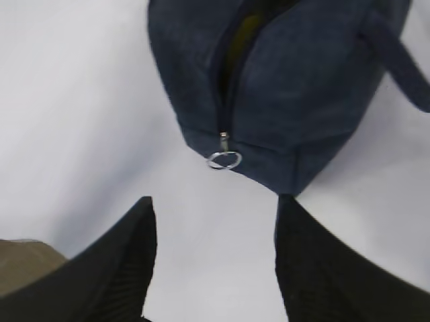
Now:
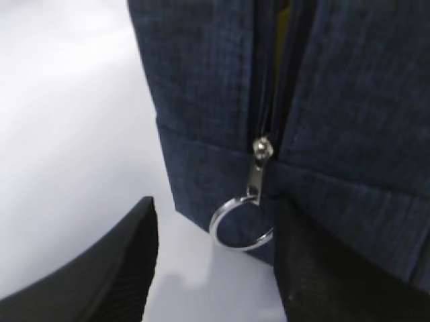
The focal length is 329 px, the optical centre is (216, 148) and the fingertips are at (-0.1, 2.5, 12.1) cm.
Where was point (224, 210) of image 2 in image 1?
[214, 154]
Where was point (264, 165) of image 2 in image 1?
[226, 141]
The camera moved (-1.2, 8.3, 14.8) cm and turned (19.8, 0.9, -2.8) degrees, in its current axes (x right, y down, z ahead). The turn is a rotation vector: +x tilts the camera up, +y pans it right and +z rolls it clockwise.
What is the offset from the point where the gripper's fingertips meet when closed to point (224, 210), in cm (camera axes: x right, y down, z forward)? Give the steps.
Same point in image 1: (214, 154)
Lens distortion: small
Corrected for the turn = (214, 154) rotated by (-19.8, -0.9, 2.8) degrees = (205, 273)
Parallax in y = 273 - 210 = 63 px
Pixels from centre = 273 - 148 = 125 px
Depth = (focal length · move down - pixels from centre · move ahead) / parallax = (329 · 8.3 - 125 · 14.8) / 63 = (2730.7 - 1850) / 63 = 880.7 / 63 = 14.0 cm
Right of the camera = (x - centre x) · depth / focal length = (224 - 216) · 14.0 / 329 = 0.3 cm
Down from the camera = (y - centre y) · depth / focal length = (210 - 148) · 14.0 / 329 = 2.6 cm
From the fingertips = (right, down, depth) - fingertips = (0.3, 2.6, 14.0) - (-0.1, 2.5, 12.1) = (0.4, 0.1, 1.9) cm
Between the fingers? no
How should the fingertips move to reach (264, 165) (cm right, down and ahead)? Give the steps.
Same point in image 1: (226, 141)
Lens distortion: small
Corrected for the turn = (226, 141) rotated by (-19.8, -0.9, 2.8) degrees = (219, 259)
Parallax in y = 259 - 165 = 94 px
Pixels from centre = 259 - 148 = 111 px
Depth = (focal length · move down - pixels from centre · move ahead) / parallax = (329 · 8.3 - 111 · 14.8) / 94 = (2730.7 - 1642.8) / 94 = 1087.9 / 94 = 11.6 cm
Right of the camera = (x - centre x) · depth / focal length = (264 - 216) · 11.6 / 329 = 1.7 cm
Down from the camera = (y - centre y) · depth / focal length = (165 - 148) · 11.6 / 329 = 0.6 cm
From the fingertips = (right, down, depth) - fingertips = (1.7, 0.6, 11.6) - (-0.1, 2.5, 12.1) = (1.8, -1.9, -0.5) cm
Between the fingers? no
